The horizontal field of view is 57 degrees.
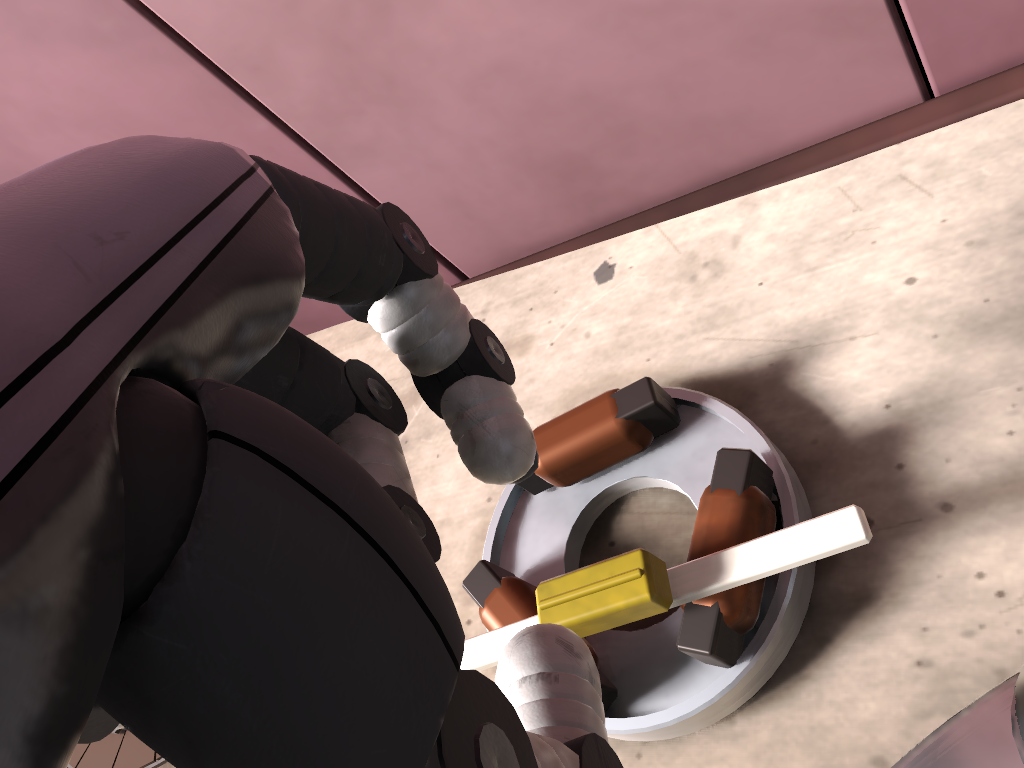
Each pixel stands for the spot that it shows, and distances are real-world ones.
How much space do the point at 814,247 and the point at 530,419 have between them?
0.086 meters

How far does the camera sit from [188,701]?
75 millimetres

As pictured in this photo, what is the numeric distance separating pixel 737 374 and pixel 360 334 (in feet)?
0.458

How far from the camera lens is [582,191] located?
14.71 inches

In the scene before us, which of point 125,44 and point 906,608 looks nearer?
point 906,608

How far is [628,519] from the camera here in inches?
9.00

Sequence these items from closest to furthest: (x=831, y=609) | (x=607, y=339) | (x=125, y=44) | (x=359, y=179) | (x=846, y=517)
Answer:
(x=846, y=517)
(x=831, y=609)
(x=607, y=339)
(x=125, y=44)
(x=359, y=179)

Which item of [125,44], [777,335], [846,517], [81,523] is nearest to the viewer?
[81,523]

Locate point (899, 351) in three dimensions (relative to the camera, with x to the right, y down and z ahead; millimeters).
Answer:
(85, -7, 208)

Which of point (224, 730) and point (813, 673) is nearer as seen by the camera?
point (224, 730)

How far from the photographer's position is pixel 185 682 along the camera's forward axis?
75mm

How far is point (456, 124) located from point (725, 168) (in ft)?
0.339

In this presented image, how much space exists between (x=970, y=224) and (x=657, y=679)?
0.121 metres

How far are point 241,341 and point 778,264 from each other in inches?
6.55

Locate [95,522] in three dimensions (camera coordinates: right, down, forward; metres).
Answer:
(-0.028, 0.009, 0.064)

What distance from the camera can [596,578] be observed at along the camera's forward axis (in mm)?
183

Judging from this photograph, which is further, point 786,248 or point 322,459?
point 786,248

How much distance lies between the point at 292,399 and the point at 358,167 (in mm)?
231

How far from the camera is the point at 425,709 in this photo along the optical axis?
8.6 cm

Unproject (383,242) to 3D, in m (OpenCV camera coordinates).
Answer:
(-0.021, -0.023, 0.154)

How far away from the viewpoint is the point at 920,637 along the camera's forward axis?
18.1cm

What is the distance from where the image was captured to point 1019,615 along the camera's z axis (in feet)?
0.567

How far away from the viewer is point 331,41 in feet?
1.024
